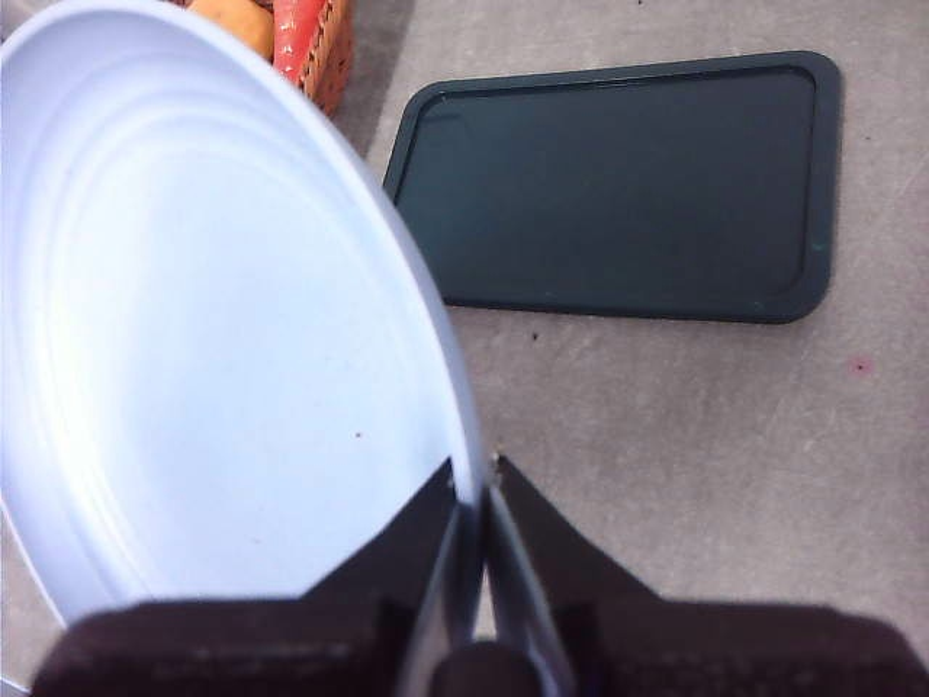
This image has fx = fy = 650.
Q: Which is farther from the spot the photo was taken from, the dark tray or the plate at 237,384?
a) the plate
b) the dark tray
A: b
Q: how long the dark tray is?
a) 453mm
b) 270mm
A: b
